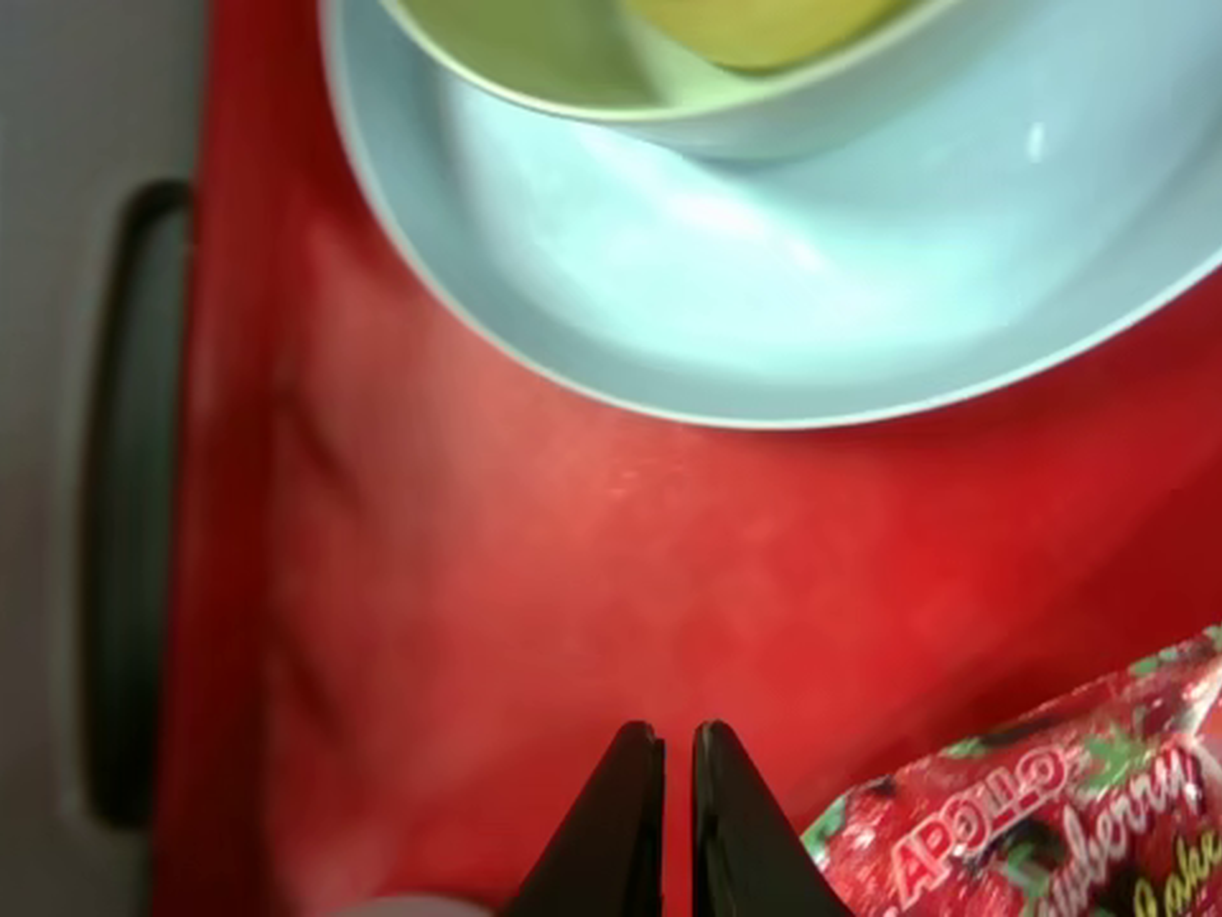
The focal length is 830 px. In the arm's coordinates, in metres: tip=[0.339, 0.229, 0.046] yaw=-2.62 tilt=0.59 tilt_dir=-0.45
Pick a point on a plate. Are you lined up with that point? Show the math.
Plate: pixel (849, 284)
Spot straight below the gripper: (786, 665)
Gap right in the image: about 0.012 m
Gap up in the image: about 0.067 m
Image right, in the arm's axes = (cos(yaw), sin(yaw)) = (cos(-2.62), sin(-2.62)) = (-0.867, -0.498)
Image up, in the arm's axes = (-sin(yaw), cos(yaw)) = (0.498, -0.867)
Move = gap right * image right + gap up * image up = 0.012 * (-0.867, -0.498) + 0.067 * (0.498, -0.867) = (0.023, -0.064) m
Goal = tip + move = (0.339, 0.229) + (0.023, -0.064) = (0.362, 0.165) m
Distance to move = sqrt(0.023^2 + (-0.064)^2) = 0.068 m
Lined up (within 0.02 m)? 0.068 >= 0.02, so no
